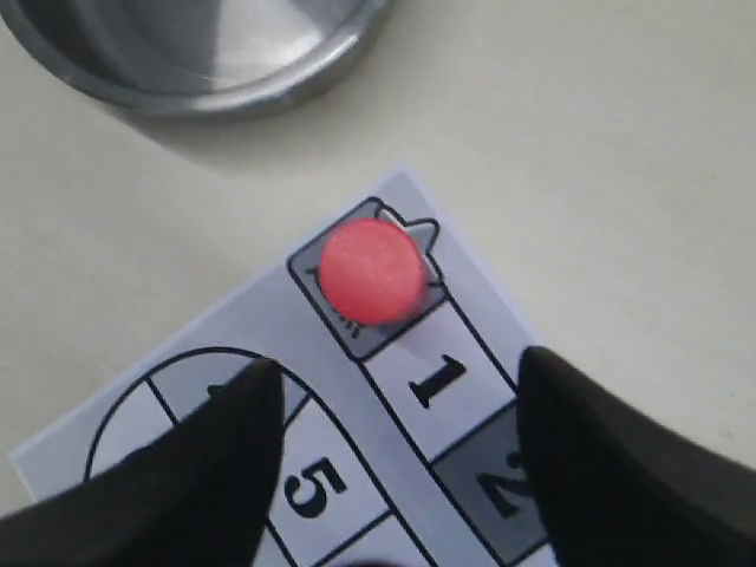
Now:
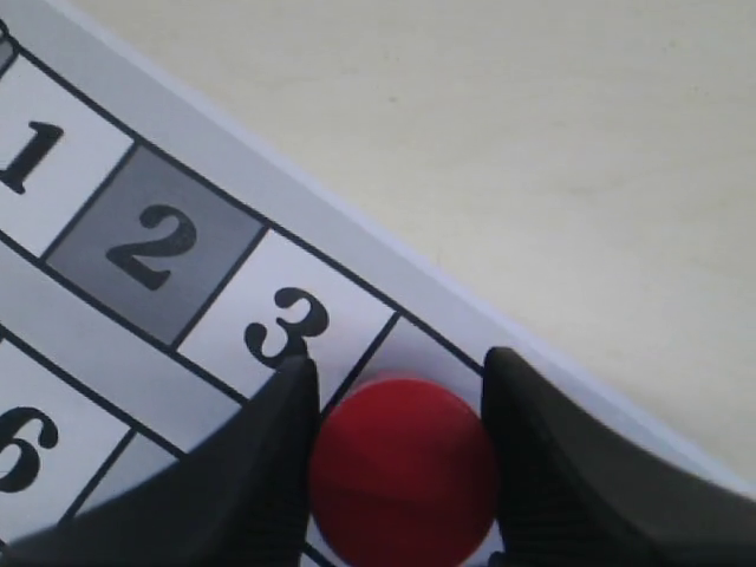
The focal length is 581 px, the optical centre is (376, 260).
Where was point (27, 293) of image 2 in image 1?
[414, 485]
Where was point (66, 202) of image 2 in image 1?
[457, 426]
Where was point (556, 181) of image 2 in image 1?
out of view
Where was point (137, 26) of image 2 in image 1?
[542, 306]
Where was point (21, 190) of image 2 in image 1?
[427, 406]
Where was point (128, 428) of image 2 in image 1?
out of view
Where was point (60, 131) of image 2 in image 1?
[463, 368]
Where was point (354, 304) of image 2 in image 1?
out of view
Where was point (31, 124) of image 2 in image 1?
[443, 356]
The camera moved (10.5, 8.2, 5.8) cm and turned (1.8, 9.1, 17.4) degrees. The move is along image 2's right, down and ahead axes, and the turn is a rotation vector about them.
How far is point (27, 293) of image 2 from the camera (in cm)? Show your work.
In image 1: (414, 485)
Lens distortion: small
Without the rotation = (414, 485) rotated by (-1.8, -9.1, -17.4) degrees = (392, 496)
Parallax in x = 392 - 27 = 365 px
Pixels from centre = 392 - 376 = 16 px
Depth = (focal length * move right - pixels from centre * move ahead) / parallax = (581 * 10.5 - 16 * 5.8) / 365 = (6100.5 - 92.8) / 365 = 6007.7 / 365 = 16.5 cm
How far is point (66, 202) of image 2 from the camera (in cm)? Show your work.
In image 1: (457, 426)
Lens distortion: small
Without the rotation = (457, 426) rotated by (-1.8, -9.1, -17.4) degrees = (414, 425)
Parallax in x = 414 - 66 = 348 px
Pixels from centre = 414 - 376 = 38 px
Depth = (focal length * move right - pixels from centre * move ahead) / parallax = (581 * 10.5 - 38 * 5.8) / 348 = (6100.5 - 220.4) / 348 = 5880.1 / 348 = 16.9 cm
